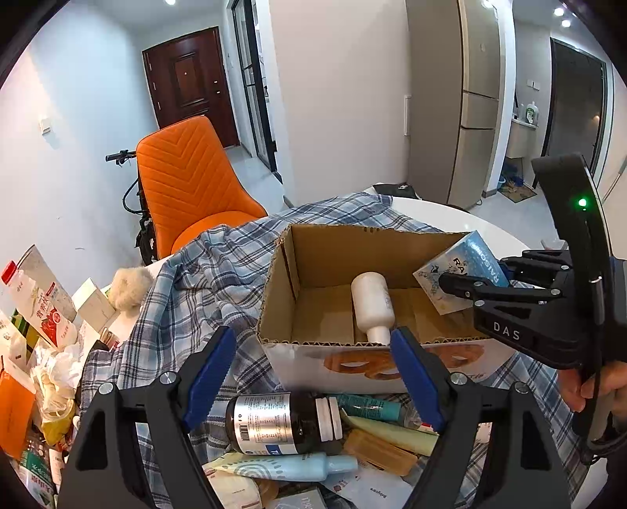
The yellow-green tube near (x=392, y=431) is at a depth of 150mm.
Measured from the camera, the dark brown bottle near (x=282, y=421) is 145mm away.
The orange chair near (x=188, y=188) lies at roughly 881mm from the camera.
From the lens, the spot at pixel (x=238, y=95) is about 2518mm away.
Relative to the camera, the pale blue tube near (x=290, y=468) sits at a depth of 126mm.
